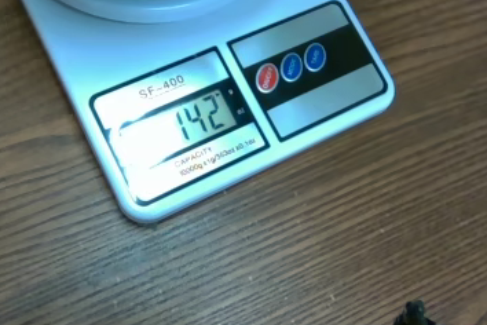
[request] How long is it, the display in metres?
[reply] around 0.057 m
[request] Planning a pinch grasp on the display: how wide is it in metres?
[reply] around 0.020 m
